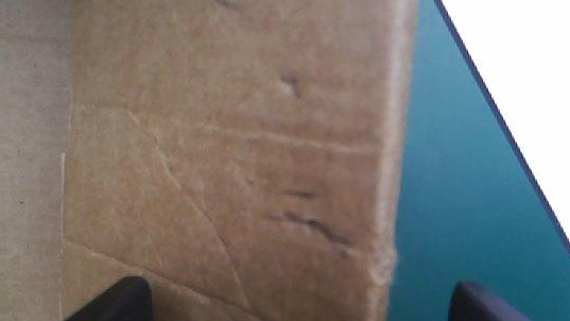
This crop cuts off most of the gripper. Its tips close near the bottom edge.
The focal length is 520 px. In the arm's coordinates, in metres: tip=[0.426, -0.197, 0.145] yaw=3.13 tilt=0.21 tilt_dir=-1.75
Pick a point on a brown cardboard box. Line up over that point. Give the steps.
Brown cardboard box: at (234, 161)
Going straight down, the gripper lands at: (300, 316)
Gap right in the picture ≈ -0.015 m
Gap up in the picture ≈ 0.037 m
Picture right, in the arm's axes = (cos(yaw), sin(yaw)) = (cos(3.13), sin(3.13)) = (-1.000, 0.012)
Picture up, in the arm's axes = (-sin(yaw), cos(yaw)) = (-0.012, -1.000)
Move = gap right × picture right + gap up × picture up = -0.015 × (-1.000, 0.012) + 0.037 × (-0.012, -1.000) = (0.015, -0.037) m
Target = tip + move = (0.426, -0.197) + (0.015, -0.037) = (0.441, -0.234) m
Length of the move = √(0.015² + (-0.037)²) = 0.040 m
Already lined up (within 0.02 m)? 0.040 ≥ 0.02, so no
